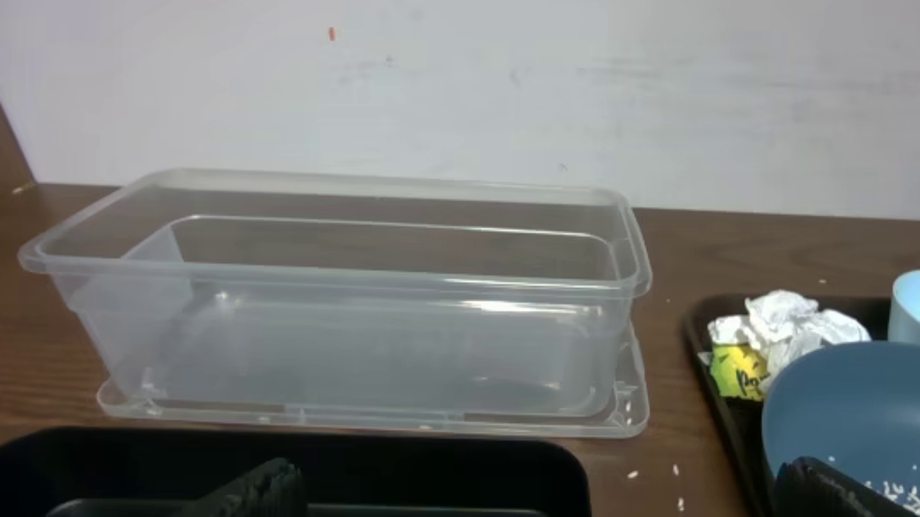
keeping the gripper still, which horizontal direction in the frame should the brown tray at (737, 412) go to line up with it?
left
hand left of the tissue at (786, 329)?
yep
